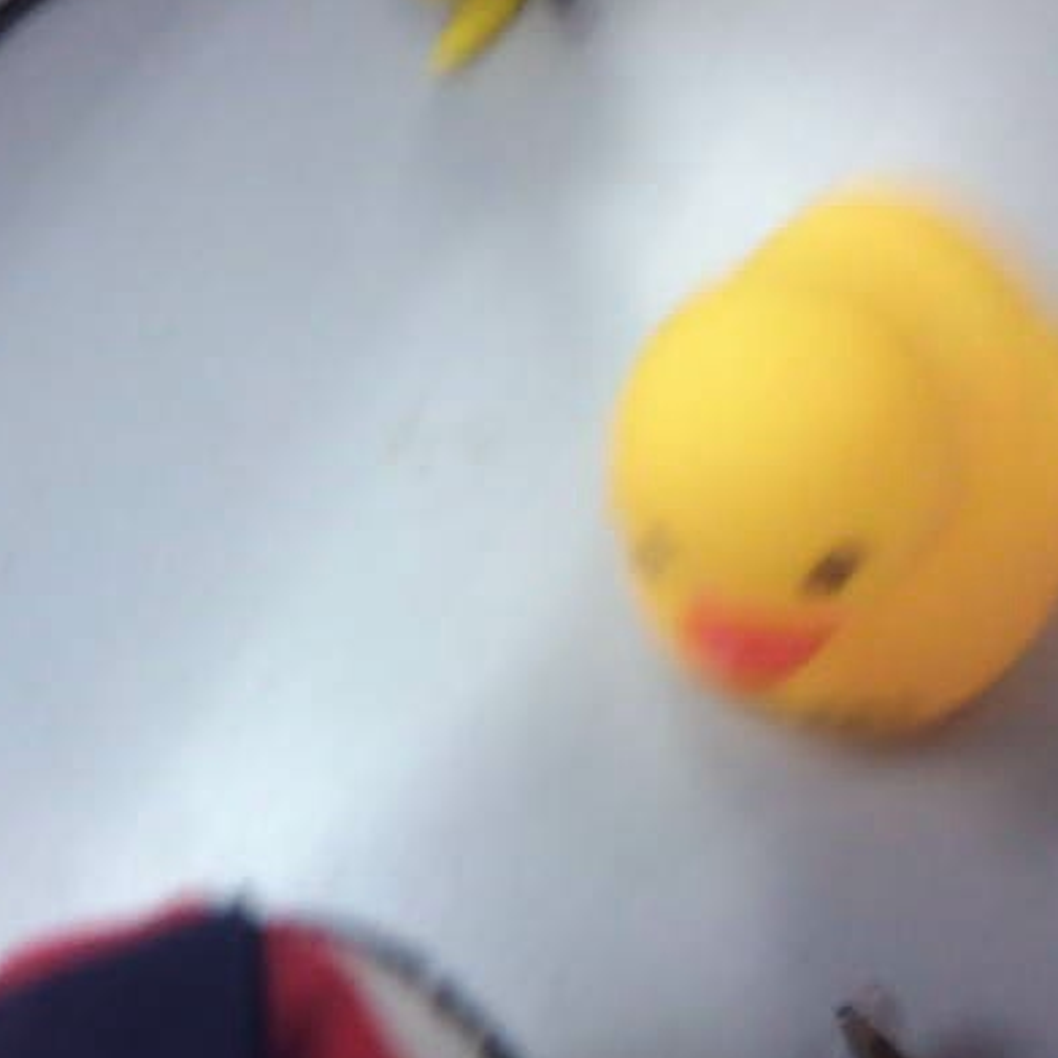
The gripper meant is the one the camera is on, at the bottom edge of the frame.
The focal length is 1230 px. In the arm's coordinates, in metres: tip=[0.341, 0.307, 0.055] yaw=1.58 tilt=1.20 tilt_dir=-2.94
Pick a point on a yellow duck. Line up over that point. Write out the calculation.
Yellow duck: pixel (859, 461)
Going straight down, the gripper lands at: (341, 1027)
Gap right in the picture: about 0.047 m
Gap up in the picture: about 0.035 m
Picture right, in the arm's axes = (cos(yaw), sin(yaw)) = (cos(1.58), sin(1.58)) = (-0.009, 1.000)
Picture up, in the arm's axes = (-sin(yaw), cos(yaw)) = (-1.000, -0.009)
Move = gap right * picture right + gap up * picture up = 0.047 * (-0.009, 1.000) + 0.035 * (-1.000, -0.009) = (-0.035, 0.047) m
New position = tip + move = (0.341, 0.307) + (-0.035, 0.047) = (0.306, 0.354) m
Distance to move = sqrt((-0.035)^2 + 0.047^2) = 0.059 m
Lined up before the move (within 0.02 m)? 0.059 >= 0.02, so no
